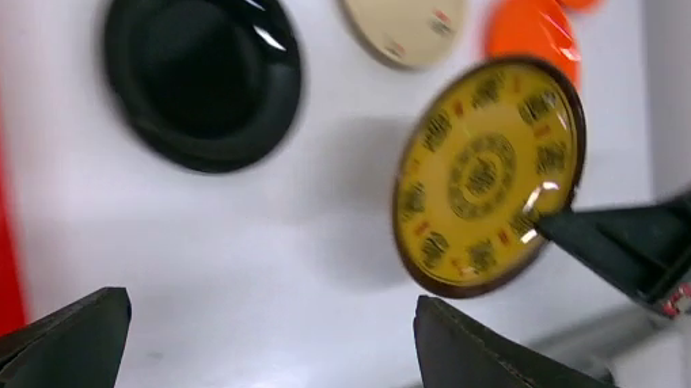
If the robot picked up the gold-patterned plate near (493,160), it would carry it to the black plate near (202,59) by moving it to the left in the frame.
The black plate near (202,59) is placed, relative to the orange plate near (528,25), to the left in this shot.
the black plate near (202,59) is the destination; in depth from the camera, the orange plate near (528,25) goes closer
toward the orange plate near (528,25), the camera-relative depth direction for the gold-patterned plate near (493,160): farther
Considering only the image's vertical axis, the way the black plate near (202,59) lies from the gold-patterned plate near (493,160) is up.
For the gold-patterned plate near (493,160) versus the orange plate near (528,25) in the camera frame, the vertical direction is down.
